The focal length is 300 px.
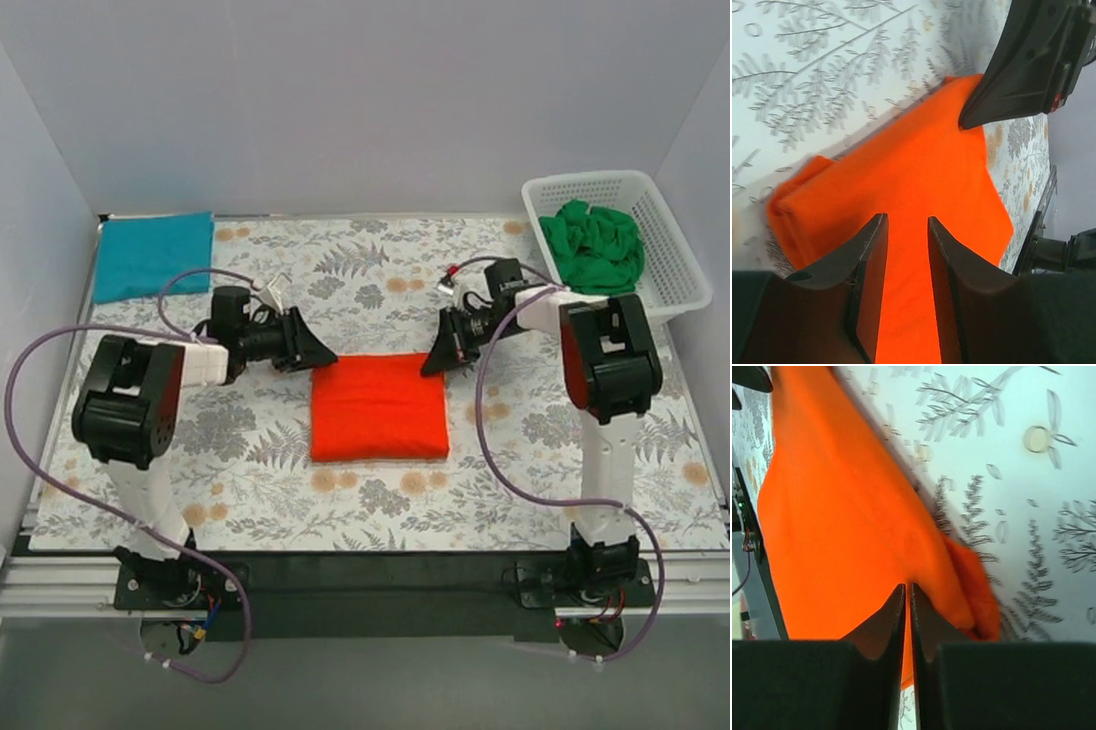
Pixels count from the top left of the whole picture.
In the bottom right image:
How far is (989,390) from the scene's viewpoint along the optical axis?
10.6 centimetres

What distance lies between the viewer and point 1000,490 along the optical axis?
0.357 ft

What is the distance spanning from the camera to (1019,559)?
10.7 centimetres

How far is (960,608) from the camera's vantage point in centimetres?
11.7

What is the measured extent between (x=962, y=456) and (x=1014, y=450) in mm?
24

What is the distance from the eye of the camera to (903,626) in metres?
0.097

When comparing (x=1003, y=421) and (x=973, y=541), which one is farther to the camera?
(x=973, y=541)

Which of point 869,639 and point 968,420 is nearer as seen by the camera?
point 869,639

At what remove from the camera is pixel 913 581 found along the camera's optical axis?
0.449 feet

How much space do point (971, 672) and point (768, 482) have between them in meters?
0.296

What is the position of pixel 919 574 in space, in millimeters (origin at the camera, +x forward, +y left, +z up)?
(130, -2, -12)

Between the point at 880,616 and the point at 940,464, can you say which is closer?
the point at 880,616

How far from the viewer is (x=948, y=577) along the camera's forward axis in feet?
0.395

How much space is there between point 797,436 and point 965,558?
0.521 feet

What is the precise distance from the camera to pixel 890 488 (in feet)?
0.460

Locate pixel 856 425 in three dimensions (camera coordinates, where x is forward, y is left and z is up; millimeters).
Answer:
(161, 31, 66)

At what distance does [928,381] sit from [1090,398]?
7.0 centimetres
